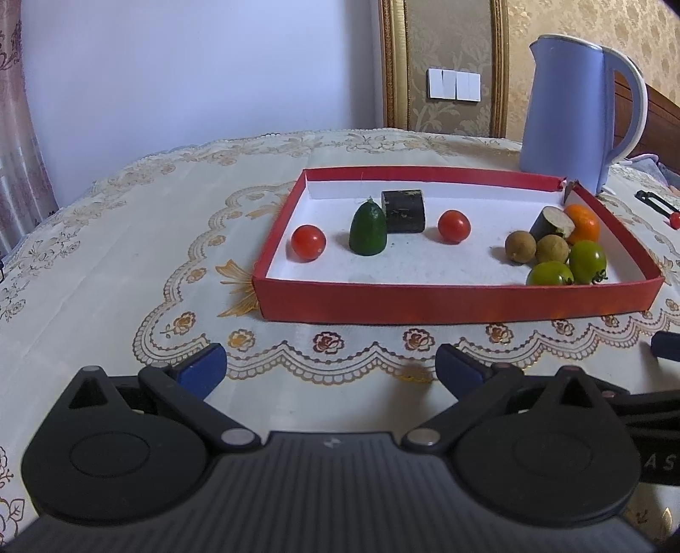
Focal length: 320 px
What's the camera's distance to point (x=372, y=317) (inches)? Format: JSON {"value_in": 7.1}
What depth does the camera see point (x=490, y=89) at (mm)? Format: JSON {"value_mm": 769}
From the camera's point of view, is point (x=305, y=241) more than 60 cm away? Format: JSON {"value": false}
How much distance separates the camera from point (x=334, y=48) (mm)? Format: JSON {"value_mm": 757}
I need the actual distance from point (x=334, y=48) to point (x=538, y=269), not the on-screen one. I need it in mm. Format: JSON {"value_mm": 873}
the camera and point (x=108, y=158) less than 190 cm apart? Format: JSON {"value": true}
